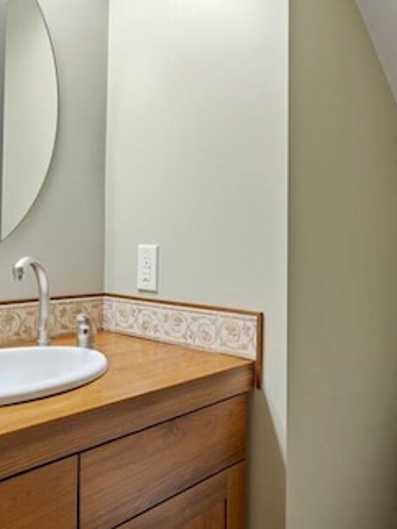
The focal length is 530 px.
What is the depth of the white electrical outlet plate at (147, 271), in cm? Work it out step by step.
Endpoints: (147, 244), (146, 292)
Actual span ≈ 13.2 cm
Apparent span = sqrt((147 - 146)^2 + (292 - 244)^2) = 48 px
Depth = focal length * actual span / apparent span = 530 * 13.2 / 48 = 145.8 cm
